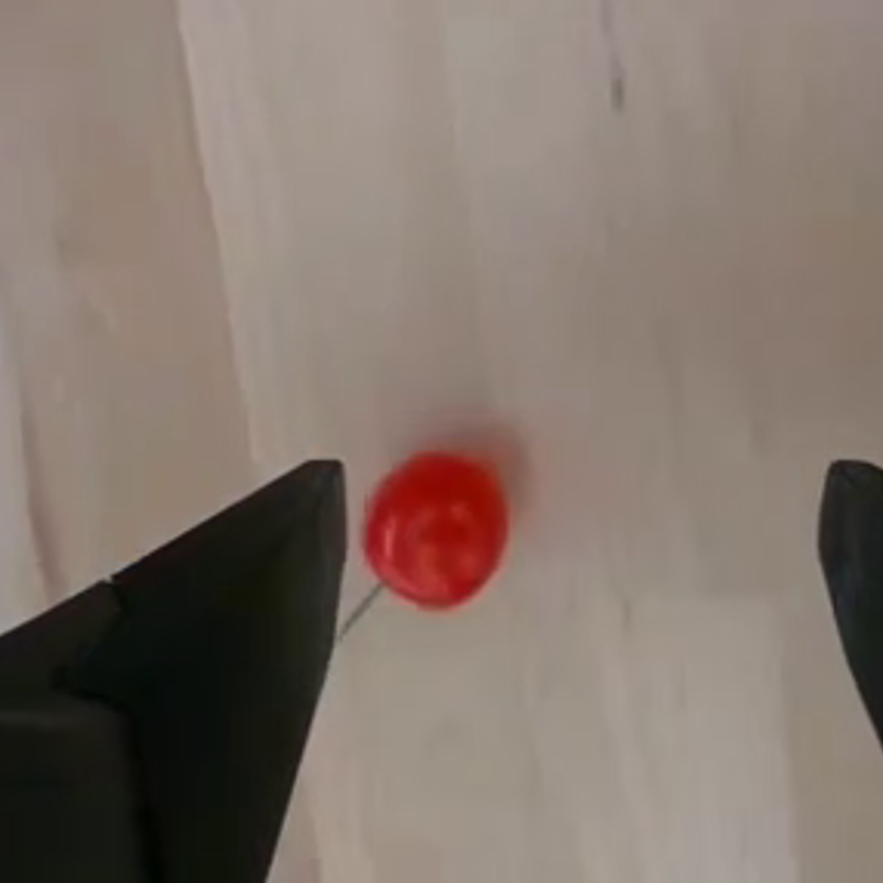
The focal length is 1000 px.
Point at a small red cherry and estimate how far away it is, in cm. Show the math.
Pixel: (439, 517)
Edges: (402, 597), (469, 461)
Apparent span = √((469 - 402)² + (597 - 461)²) = 152 px
Physical span ≈ 2.3 cm
Distance from the camera = focal length · physical span / apparent span = 1000 · 2.3 / 152 = 15.1 cm
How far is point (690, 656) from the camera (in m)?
0.167
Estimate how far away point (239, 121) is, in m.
0.166
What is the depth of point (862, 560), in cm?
9.5
